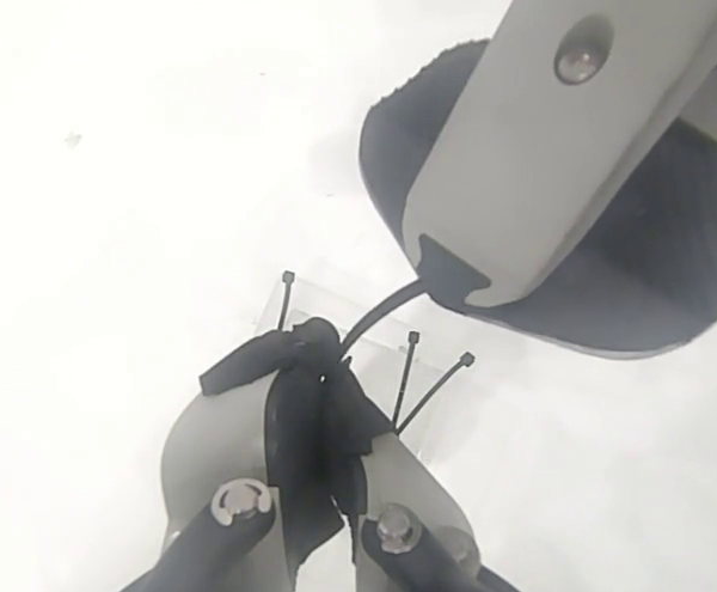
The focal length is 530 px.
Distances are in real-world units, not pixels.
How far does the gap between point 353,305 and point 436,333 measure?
4.5 centimetres

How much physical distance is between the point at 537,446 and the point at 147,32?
0.303 m

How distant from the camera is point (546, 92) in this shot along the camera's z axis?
0.064m

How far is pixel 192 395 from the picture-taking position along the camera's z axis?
25.7 centimetres

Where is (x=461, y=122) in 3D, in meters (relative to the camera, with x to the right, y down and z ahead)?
(0.012, -0.019, 0.068)

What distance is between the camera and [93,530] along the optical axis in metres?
0.234

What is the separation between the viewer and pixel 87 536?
23.3 cm

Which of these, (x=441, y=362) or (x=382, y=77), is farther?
(x=382, y=77)

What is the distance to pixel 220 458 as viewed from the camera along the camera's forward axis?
9.6 cm

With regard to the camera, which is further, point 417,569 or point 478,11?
point 478,11

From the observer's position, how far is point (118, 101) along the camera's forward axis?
0.305m

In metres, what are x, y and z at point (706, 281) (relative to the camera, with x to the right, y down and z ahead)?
(0.044, -0.001, 0.072)

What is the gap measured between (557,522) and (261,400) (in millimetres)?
197

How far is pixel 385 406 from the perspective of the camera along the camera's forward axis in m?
0.259

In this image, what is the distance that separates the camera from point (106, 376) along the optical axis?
0.847ft

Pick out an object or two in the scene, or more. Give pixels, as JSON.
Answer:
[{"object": "thin black zip tie", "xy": [375, 316]}]

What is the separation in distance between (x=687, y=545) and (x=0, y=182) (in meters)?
0.390

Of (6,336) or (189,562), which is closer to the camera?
(189,562)
